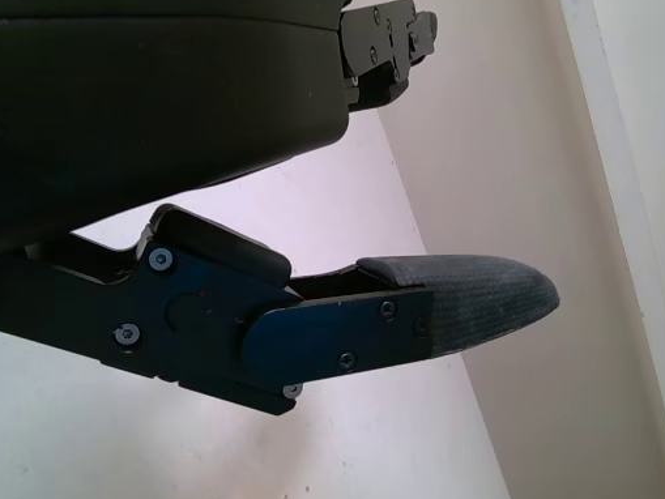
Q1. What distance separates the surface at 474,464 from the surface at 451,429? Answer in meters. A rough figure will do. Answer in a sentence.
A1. Measured in 3D, the distance from the surface at 474,464 to the surface at 451,429 is 0.08 m.

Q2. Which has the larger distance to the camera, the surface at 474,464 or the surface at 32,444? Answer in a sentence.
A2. Checking the surface at 474,464 against the surface at 32,444, the farther from the camera turns out to be the surface at 474,464.

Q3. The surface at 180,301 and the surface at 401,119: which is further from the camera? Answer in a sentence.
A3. Of the surface at 180,301 and the surface at 401,119, the one sitting further away is the surface at 401,119.

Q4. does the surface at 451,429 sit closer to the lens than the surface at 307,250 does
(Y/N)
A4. N.

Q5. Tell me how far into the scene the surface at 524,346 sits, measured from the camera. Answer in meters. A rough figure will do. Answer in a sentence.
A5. Measured from the camera, the surface at 524,346 is 0.63 m away.

